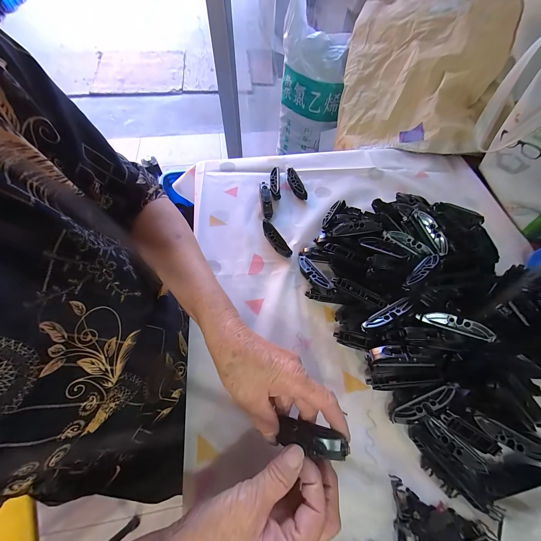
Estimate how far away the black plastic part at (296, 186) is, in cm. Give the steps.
Endpoints: (287, 168), (305, 200)
Real size: about 7.2 cm
Size in pixels = sqrt((305 - 287)^2 + (200 - 168)^2) = 37 px
Focal length: about 230 px
Depth = focal length * real size / size in pixels = 230 * 7.2 / 37 = 44.8 cm
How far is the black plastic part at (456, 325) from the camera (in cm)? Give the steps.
Endpoints: (416, 314), (496, 338)
Real size: about 9.9 cm
Size in pixels = sqrt((496 - 416)^2 + (338 - 314)^2) = 84 px
Depth = focal length * real size / size in pixels = 230 * 9.9 / 84 = 27.1 cm
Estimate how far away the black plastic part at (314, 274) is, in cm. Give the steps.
Endpoints: (298, 256), (331, 289)
Real size: about 6.8 cm
Size in pixels = sqrt((331 - 298)^2 + (289 - 256)^2) = 47 px
Depth = focal length * real size / size in pixels = 230 * 6.8 / 47 = 33.3 cm
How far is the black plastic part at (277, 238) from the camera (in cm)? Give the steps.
Endpoints: (262, 220), (290, 257)
Real size: about 7.5 cm
Size in pixels = sqrt((290 - 262)^2 + (257 - 220)^2) = 46 px
Depth = focal length * real size / size in pixels = 230 * 7.5 / 46 = 37.5 cm
